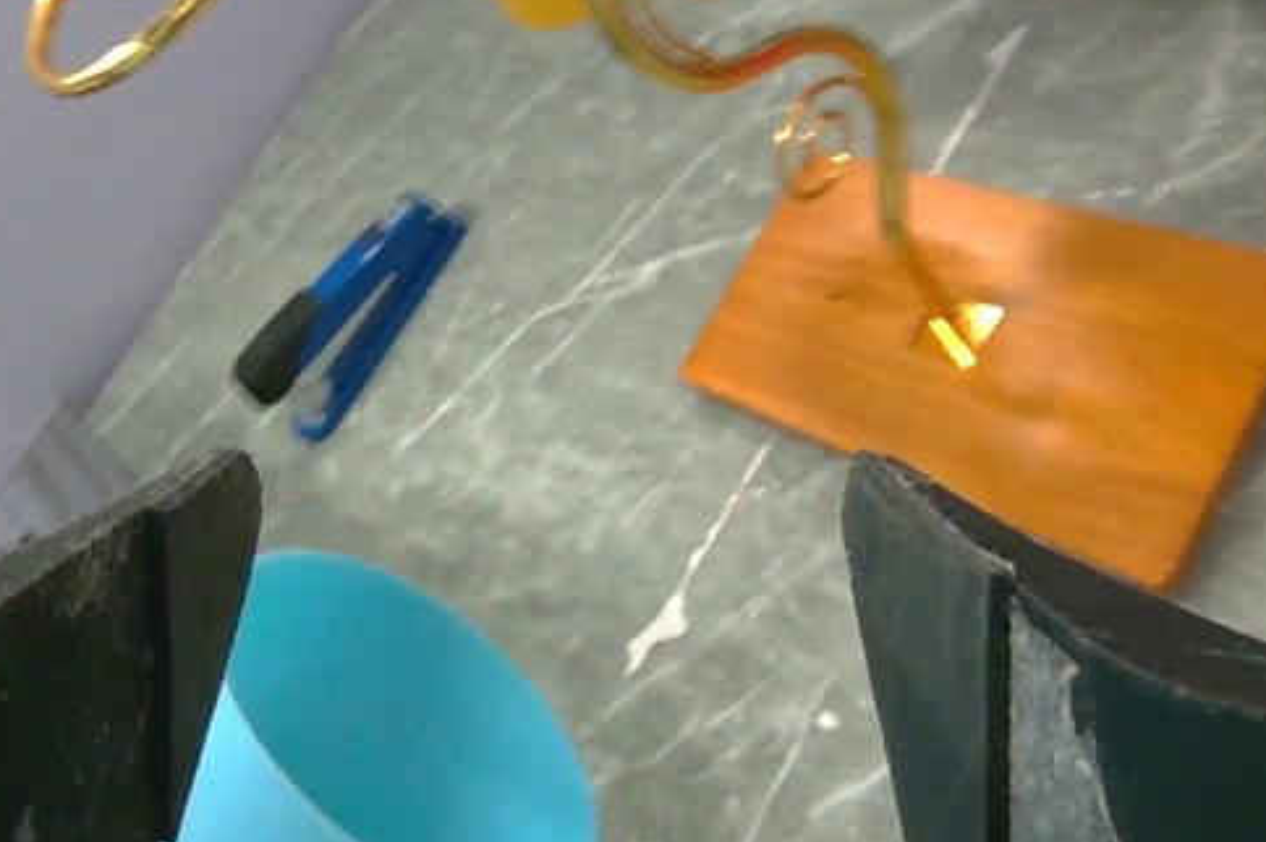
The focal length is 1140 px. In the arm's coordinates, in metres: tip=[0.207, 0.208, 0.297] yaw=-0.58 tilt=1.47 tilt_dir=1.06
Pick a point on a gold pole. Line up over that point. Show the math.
Gold pole: pixel (893, 228)
Spot straight below the gripper: (1072, 825)
Error right in the image ≈ 0.001 m
Error up in the image ≈ 0.170 m
Image right, in the arm's axes = (cos(yaw), sin(yaw)) = (cos(-0.58), sin(-0.58)) = (0.836, -0.548)
Image up, in the arm's axes = (-sin(yaw), cos(yaw)) = (0.548, 0.836)
Move = error right × image right + error up × image up = 0.001 × (0.836, -0.548) + 0.170 × (0.548, 0.836) = (0.094, 0.142) m
Goal = tip + move = (0.207, 0.208) + (0.094, 0.142) = (0.301, 0.350) m
Distance to move = √(0.094² + 0.142²) = 0.170 m
Lined up before moving (within 0.02 m)? 0.170 ≥ 0.02, so no
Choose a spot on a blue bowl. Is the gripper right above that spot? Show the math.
Blue bowl: pixel (354, 764)
Spot straight below the gripper: (1072, 825)
Error right in the image ≈ -0.083 m
Error up in the image ≈ -0.015 m, ignoring height (the point only appears above the landing spot because of the viewpoint)
Image right, in the arm's axes = (cos(yaw), sin(yaw)) = (cos(-0.58), sin(-0.58)) = (0.836, -0.548)
Image up, in the arm's axes = (-sin(yaw), cos(yaw)) = (0.548, 0.836)
Move = error right × image right + error up × image up = -0.083 × (0.836, -0.548) + (-0.015) × (0.548, 0.836) = (-0.078, 0.033) m
Goal = tip + move = (0.207, 0.208) + (-0.078, 0.033) = (0.129, 0.241) m
Distance to move = √((-0.078)² + 0.033²) = 0.085 m
Lined up (within 0.02 m)? 0.085 ≥ 0.02, so no
